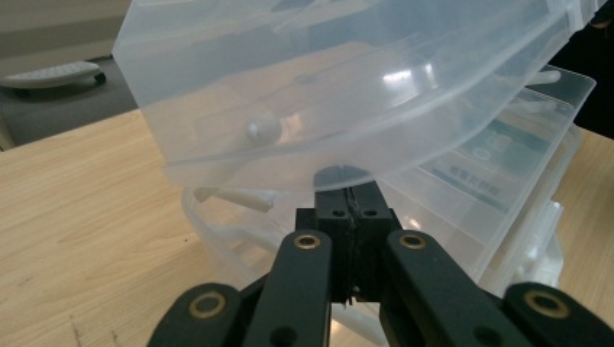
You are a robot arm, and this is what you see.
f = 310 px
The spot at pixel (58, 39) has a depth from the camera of 107.7 cm.
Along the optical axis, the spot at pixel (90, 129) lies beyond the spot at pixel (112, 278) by 14.6 cm.
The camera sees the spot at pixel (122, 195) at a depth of 33.1 cm.
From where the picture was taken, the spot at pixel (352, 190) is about 9.6 cm away.
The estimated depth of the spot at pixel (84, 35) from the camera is 111.5 cm.
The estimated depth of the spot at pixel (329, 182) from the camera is 10.3 cm.
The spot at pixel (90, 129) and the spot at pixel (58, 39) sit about 96.7 cm from each other.
